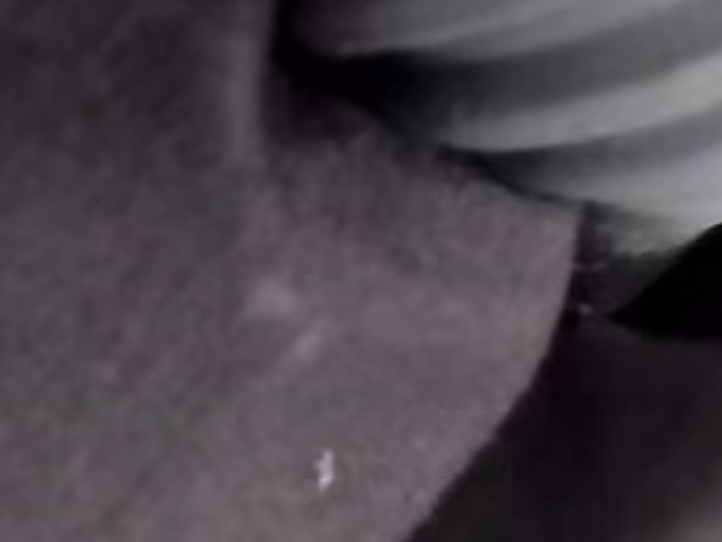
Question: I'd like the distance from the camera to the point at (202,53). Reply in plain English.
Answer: About 2.9 inches from the camera.

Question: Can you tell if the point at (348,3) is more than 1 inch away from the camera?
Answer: yes

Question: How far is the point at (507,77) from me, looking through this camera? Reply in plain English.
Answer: 2.9 inches, roughly.

